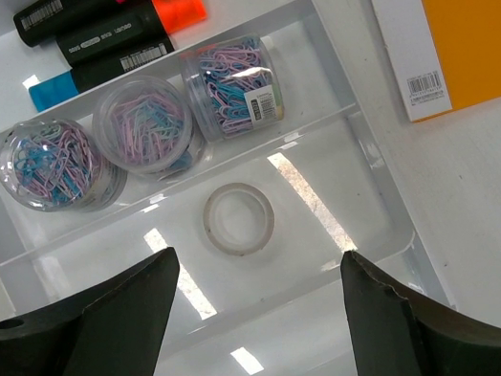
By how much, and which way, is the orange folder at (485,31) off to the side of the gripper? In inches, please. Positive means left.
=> -6.4
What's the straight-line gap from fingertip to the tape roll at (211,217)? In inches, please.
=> 5.0
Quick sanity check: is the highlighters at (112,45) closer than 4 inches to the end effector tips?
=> no
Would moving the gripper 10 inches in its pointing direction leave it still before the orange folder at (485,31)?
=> no
